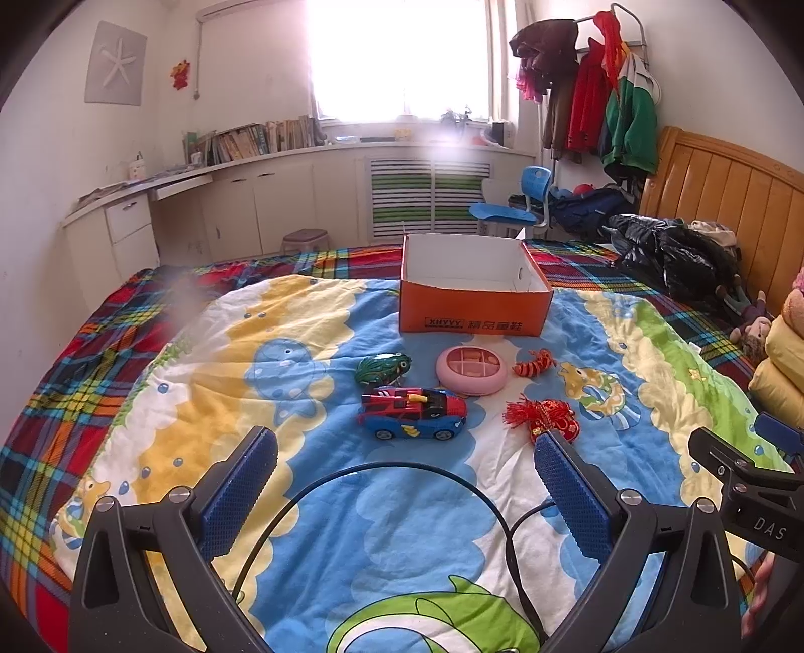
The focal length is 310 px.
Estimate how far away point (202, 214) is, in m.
1.625
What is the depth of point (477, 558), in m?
0.201
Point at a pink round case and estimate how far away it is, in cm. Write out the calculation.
Pixel: (471, 371)
Opposite edges: (435, 368), (508, 373)
Size in pixels = √((508 - 435)² + (373 - 368)²) = 73 px
True size ≈ 9.1 cm
Distance = focal length · true size / size in pixels = 310 · 9.1 / 73 = 38.6 cm
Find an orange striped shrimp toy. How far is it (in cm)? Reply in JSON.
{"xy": [534, 364], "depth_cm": 38.1}
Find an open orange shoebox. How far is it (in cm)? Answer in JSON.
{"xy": [473, 304], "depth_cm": 41.9}
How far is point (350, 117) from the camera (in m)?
1.645
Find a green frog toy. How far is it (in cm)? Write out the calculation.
Pixel: (383, 367)
Opposite edges: (354, 373), (410, 366)
Size in pixels = √((410 - 354)² + (373 - 366)²) = 56 px
True size ≈ 6.8 cm
Distance = focal length · true size / size in pixels = 310 · 6.8 / 56 = 37.6 cm
